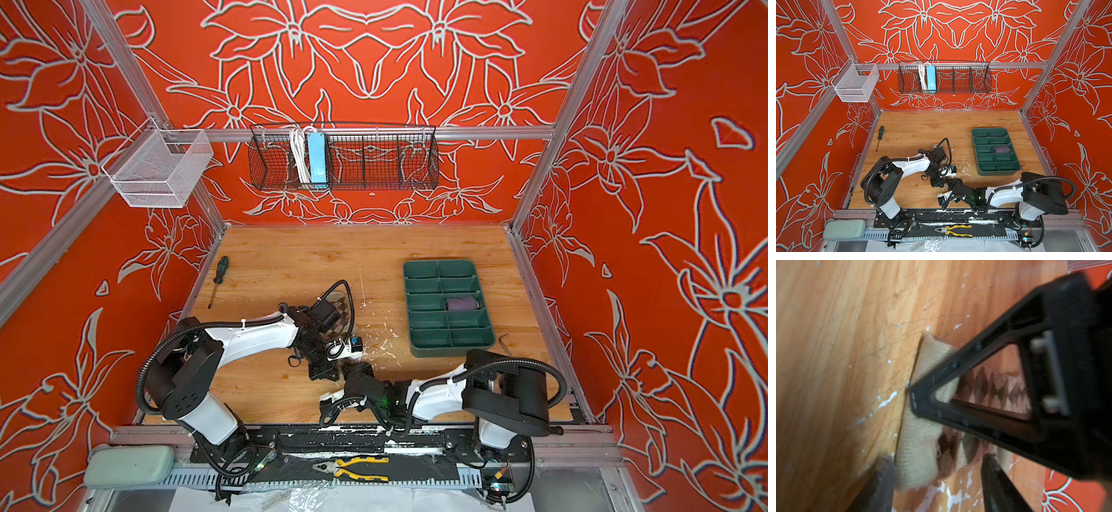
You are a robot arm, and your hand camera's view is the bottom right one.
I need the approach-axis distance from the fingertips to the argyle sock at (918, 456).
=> Around 0.9 cm
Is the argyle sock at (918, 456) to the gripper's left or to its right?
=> Left
